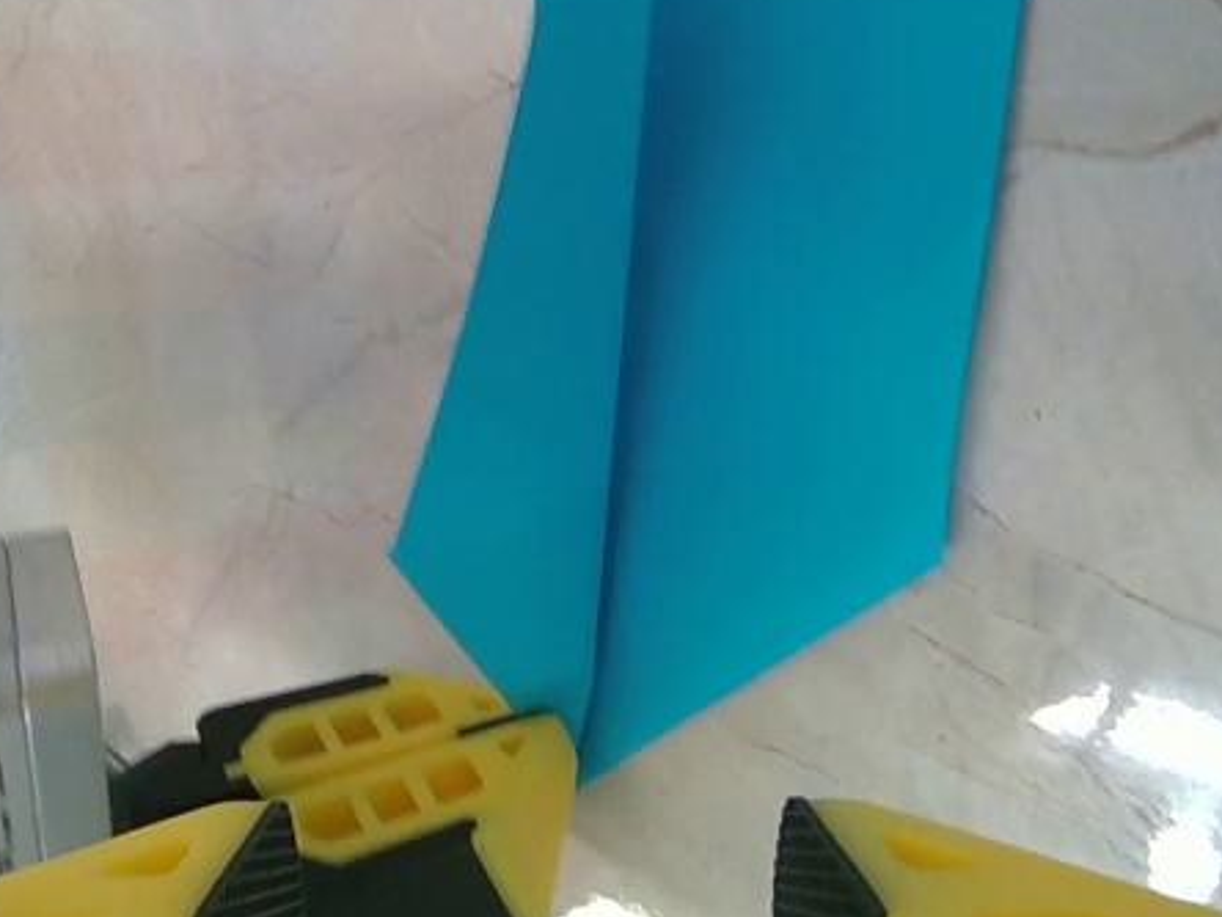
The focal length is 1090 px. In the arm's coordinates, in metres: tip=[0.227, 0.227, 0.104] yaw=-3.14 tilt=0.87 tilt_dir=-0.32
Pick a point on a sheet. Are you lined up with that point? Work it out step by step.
Sheet: pixel (755, 307)
Where the gripper would land, going straight down: (1033, 591)
Offset right in the picture ≈ -0.049 m
Offset up in the picture ≈ 0.038 m
Picture right, in the arm's axes = (cos(yaw), sin(yaw)) = (cos(-3.14), sin(-3.14)) = (-1.000, -0.002)
Picture up, in the arm's axes = (-sin(yaw), cos(yaw)) = (0.002, -1.000)
Move = offset right * picture right + offset up * picture up = -0.049 * (-1.000, -0.002) + 0.038 * (0.002, -1.000) = (0.049, -0.038) m
Goal = tip + move = (0.227, 0.227) + (0.049, -0.038) = (0.276, 0.189) m
Distance to move = sqrt(0.049^2 + (-0.038)^2) = 0.062 m
Lined up (within 0.02 m)? 0.062 >= 0.02, so no
